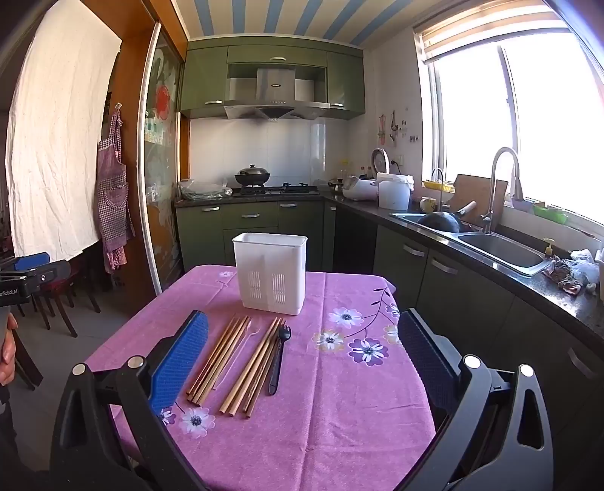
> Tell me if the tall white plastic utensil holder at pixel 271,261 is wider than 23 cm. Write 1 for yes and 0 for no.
0
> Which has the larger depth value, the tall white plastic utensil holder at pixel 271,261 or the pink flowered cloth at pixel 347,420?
the tall white plastic utensil holder
